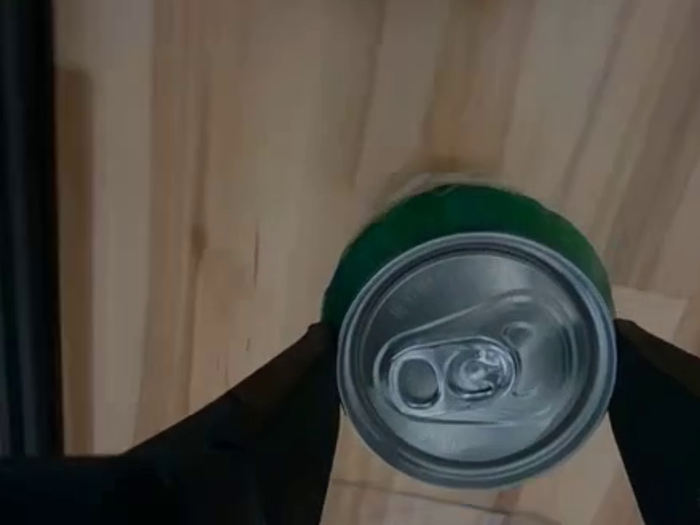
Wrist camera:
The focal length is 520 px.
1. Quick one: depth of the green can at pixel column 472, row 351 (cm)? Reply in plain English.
The camera sees the green can at pixel column 472, row 351 at a depth of 9.3 centimetres.
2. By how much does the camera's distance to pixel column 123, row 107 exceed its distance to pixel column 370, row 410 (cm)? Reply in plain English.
The range offset of pixel column 123, row 107 beyond pixel column 370, row 410 is 13.3 centimetres.
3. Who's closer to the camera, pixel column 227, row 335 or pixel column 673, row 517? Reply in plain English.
In the comparison between pixel column 227, row 335 and pixel column 673, row 517, the closer to the camera is pixel column 673, row 517.
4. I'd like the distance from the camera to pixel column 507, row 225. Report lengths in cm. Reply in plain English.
From where the picture was taken, pixel column 507, row 225 is about 8.9 centimetres away.
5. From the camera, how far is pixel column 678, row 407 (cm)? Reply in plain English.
Pixel column 678, row 407 is at a depth of 6.9 centimetres.
